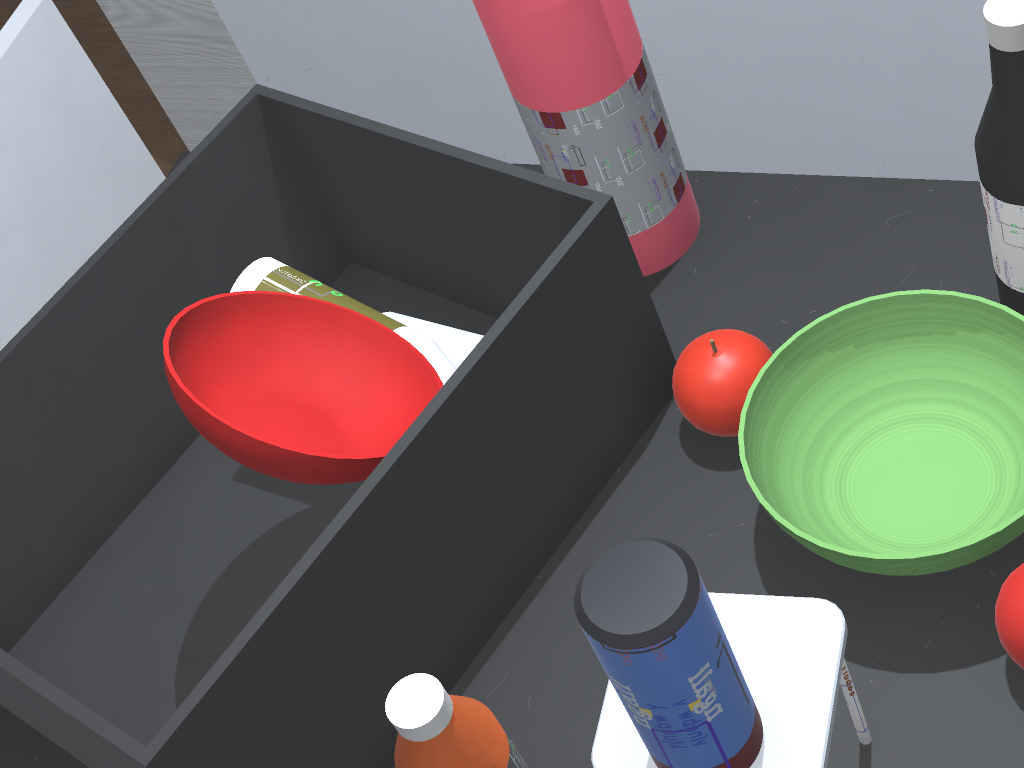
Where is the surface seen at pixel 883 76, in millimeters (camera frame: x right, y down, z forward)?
(269, -222, 1278)

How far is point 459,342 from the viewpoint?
111.0cm

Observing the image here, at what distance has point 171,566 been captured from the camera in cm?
115.5

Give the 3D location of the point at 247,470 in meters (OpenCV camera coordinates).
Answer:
(-0.178, 0.058, 1.187)

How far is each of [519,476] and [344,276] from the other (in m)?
0.320

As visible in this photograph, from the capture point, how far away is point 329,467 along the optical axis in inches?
36.73

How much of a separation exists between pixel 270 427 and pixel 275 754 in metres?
0.190

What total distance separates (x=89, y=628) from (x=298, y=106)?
363mm

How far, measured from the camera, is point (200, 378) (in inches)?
39.81

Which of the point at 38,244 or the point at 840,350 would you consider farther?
the point at 38,244

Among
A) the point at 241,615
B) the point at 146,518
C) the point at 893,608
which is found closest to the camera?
the point at 893,608

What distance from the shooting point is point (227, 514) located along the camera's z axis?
116.8cm

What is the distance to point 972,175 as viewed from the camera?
4.353 ft

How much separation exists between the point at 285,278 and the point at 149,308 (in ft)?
0.361

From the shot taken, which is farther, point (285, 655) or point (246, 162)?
point (246, 162)

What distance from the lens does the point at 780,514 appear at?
3.224 feet

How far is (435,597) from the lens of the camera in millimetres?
989
